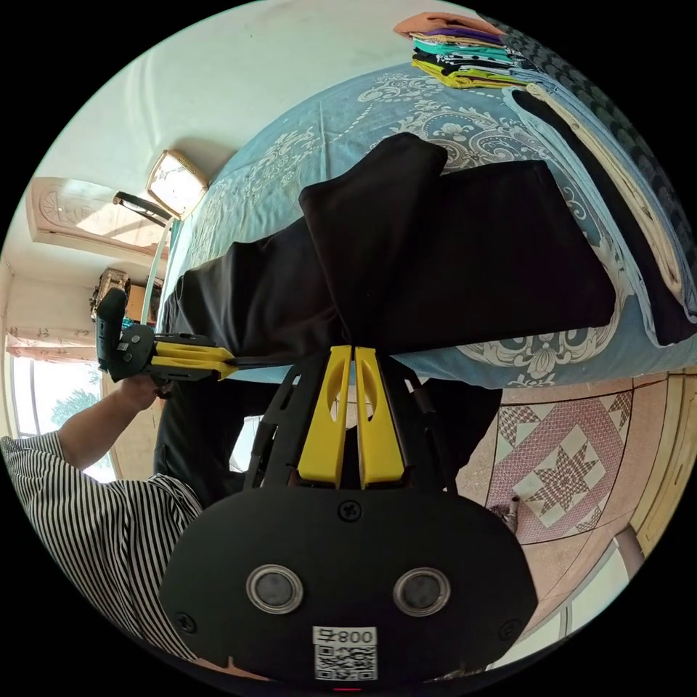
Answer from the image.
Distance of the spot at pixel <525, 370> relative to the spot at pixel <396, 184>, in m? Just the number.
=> 0.226
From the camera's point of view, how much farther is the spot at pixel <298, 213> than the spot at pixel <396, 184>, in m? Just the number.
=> 0.118
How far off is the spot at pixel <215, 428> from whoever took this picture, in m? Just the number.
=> 0.462
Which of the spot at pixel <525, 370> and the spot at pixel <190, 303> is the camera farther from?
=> spot at pixel <190, 303>
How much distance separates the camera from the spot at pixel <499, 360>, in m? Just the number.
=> 0.150
